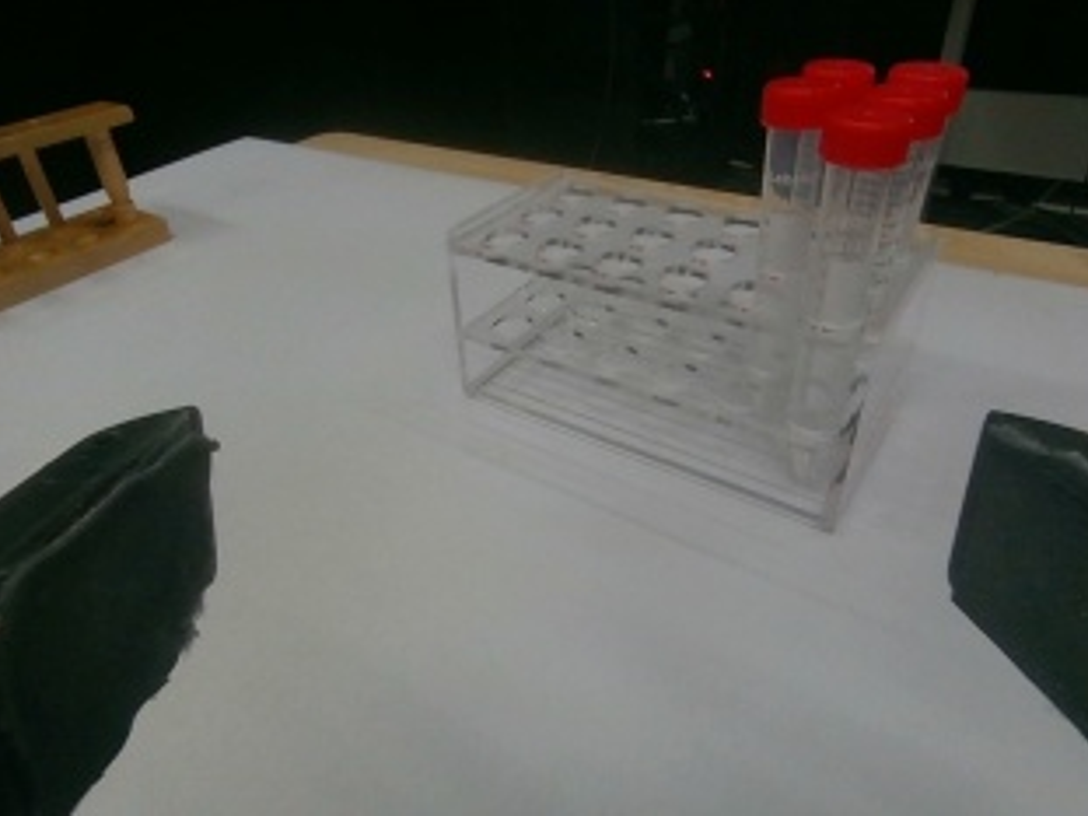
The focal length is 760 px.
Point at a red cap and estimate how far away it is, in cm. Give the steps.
Pixel: (865, 131)
Edges: (828, 128), (906, 144)
Size in pixels = sqrt((906 - 828)^2 + (144 - 128)^2) = 80 px
Actual size ≈ 1.9 cm
Depth = focal length * actual size / size in pixels = 760 * 1.9 / 80 = 18.1 cm
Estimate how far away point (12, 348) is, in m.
0.39
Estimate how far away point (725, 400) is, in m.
0.29
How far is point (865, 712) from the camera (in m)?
0.19
